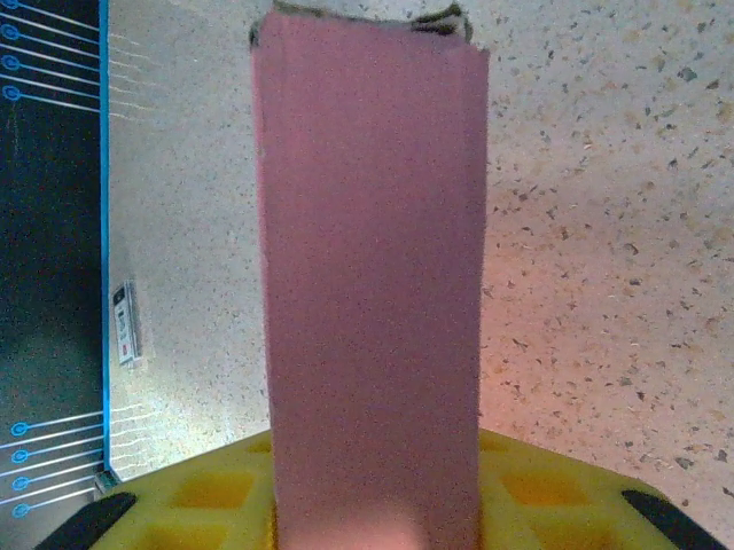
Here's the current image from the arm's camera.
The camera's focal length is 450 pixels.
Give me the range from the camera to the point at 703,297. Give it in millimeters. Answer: Depth: 127mm.
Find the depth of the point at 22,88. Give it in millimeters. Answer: The point at 22,88 sits about 567mm away.
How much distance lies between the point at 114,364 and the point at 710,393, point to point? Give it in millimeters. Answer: 608mm or so.
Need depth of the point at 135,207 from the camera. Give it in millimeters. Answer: 491mm.
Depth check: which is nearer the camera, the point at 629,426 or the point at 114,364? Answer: the point at 629,426
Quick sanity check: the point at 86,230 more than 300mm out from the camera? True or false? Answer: True
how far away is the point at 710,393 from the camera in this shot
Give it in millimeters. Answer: That's 126mm.
